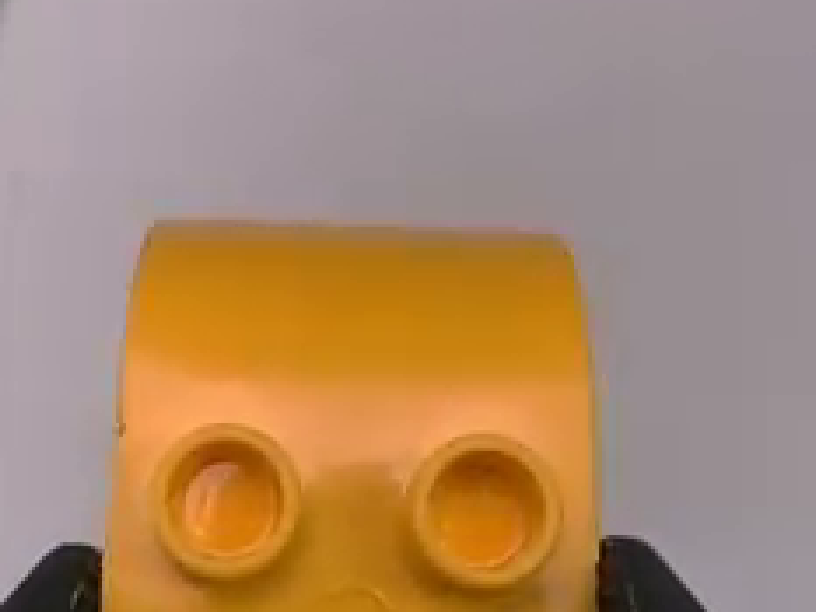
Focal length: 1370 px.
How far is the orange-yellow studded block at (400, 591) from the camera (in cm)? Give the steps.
Actual size ≈ 3.0 cm
Edge pixels: (106, 591), (593, 591)
Size in the image = 593 - 106 = 487 px
Depth = focal length * actual size / size in the image = 1370 * 3.0 / 487 = 8.4 cm
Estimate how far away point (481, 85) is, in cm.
39.0
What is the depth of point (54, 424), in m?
0.337
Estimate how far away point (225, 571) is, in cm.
8.4
